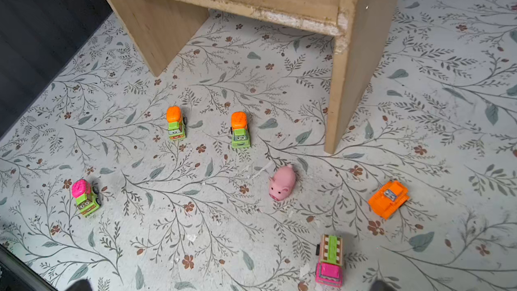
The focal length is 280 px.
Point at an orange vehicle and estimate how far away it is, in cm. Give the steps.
Position in the image: (388, 198)
Endpoints: (375, 213), (402, 185)
Apparent size = √((402 − 375)² + (213 − 185)²) = 39 px
Physical size ≈ 4.6 cm
Distance from the camera = focal length × physical size ÷ apparent size = 280 × 4.6 ÷ 39 = 33.0 cm
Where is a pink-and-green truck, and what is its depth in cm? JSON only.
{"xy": [331, 261], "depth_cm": 31.3}
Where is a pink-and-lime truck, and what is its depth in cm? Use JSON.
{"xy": [83, 192], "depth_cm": 44.5}
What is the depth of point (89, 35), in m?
0.81
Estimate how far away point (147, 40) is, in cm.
53.6
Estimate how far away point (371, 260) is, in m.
0.33
